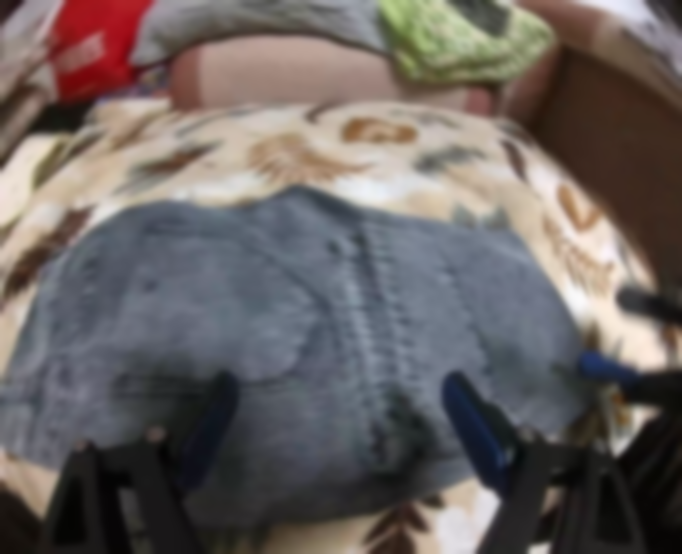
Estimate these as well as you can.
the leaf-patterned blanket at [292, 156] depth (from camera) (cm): 33.5
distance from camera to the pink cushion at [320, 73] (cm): 51.0
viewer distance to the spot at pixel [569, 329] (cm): 18.6
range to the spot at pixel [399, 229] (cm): 22.3
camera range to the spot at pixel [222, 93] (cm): 50.1
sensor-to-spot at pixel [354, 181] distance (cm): 30.5
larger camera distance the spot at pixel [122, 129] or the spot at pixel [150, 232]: spot at pixel [122, 129]
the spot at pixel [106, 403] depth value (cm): 9.7
